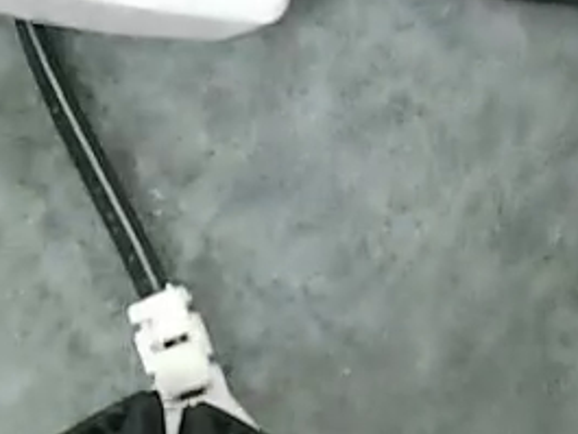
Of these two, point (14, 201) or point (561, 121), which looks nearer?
point (14, 201)

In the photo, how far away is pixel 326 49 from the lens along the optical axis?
0.471ft

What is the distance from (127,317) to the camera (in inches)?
5.34

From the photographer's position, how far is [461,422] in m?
0.15

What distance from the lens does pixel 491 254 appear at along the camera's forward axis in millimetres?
149

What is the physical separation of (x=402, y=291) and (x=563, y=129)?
0.04 m

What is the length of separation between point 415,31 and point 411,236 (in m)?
0.03

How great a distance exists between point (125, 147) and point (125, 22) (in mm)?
19

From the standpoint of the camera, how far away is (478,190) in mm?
149

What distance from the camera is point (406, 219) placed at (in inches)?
5.76

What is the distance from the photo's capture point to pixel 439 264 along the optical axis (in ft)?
0.48

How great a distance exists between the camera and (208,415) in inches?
4.80

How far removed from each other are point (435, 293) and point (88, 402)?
5.3 centimetres

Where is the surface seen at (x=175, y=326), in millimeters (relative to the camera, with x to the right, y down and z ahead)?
(-16, 15, 134)

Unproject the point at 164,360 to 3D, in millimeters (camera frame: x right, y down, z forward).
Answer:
(-17, 20, 134)

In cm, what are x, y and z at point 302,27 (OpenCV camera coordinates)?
(0.2, -2.7, 14.3)

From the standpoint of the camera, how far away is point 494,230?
15.0 cm

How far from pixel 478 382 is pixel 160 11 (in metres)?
0.07

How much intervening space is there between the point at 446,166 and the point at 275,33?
0.105 ft
